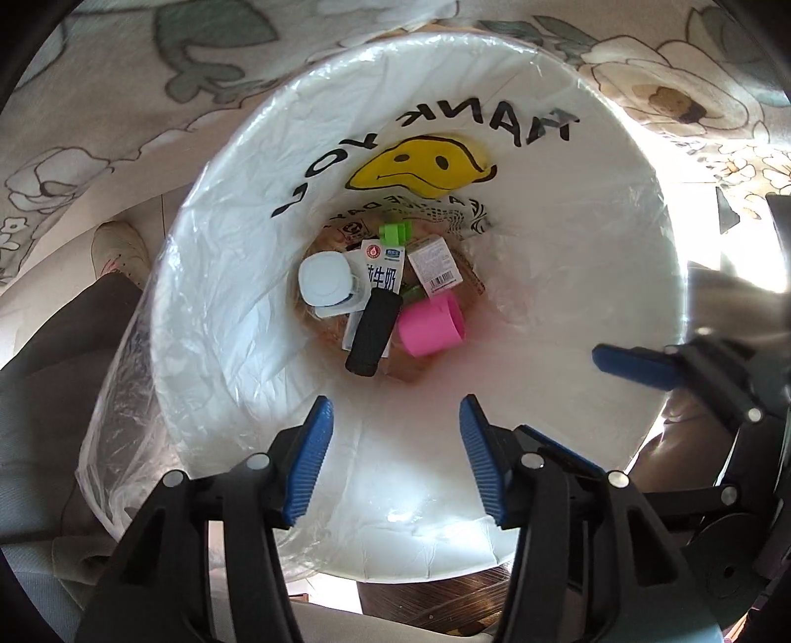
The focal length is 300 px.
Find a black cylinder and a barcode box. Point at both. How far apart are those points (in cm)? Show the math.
Black cylinder: pixel (371, 333), depth ≈ 30.2 cm
Barcode box: pixel (435, 264), depth ≈ 31.4 cm
Offset in the image plane ≈ 9.8 cm
Depth offset = 31.4 - 30.2 = 1.2 cm
Straight-line distance = √(offset in the image plane² + depth offset²) = √(9.8² + 1.2²) = 9.9 cm
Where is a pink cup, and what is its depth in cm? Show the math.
Position in the image: (428, 326)
Edge pixels: (398, 336), (462, 314)
Apparent size = √((462 - 398)² + (336 - 314)²) = 68 px
Actual size ≈ 7.0 cm
Depth = focal length × actual size / apparent size = 300 × 7.0 / 68 = 30.9 cm
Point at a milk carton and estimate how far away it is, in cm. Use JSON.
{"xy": [377, 267], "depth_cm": 30.4}
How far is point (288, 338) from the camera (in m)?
0.22
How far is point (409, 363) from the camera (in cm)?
34.4
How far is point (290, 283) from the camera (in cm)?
24.4
